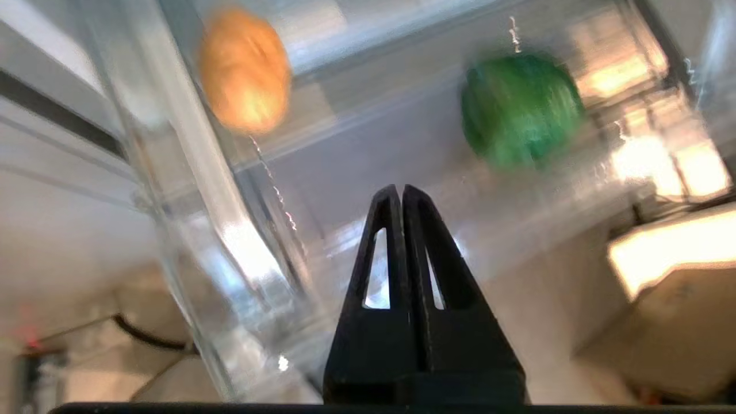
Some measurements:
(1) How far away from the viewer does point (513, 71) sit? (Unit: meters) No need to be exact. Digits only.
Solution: 0.27
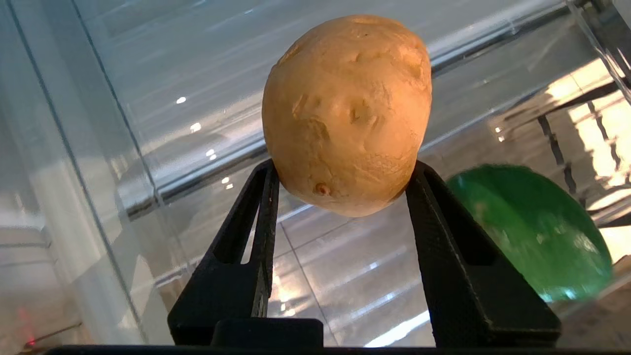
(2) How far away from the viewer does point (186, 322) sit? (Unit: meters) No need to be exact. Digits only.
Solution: 0.06
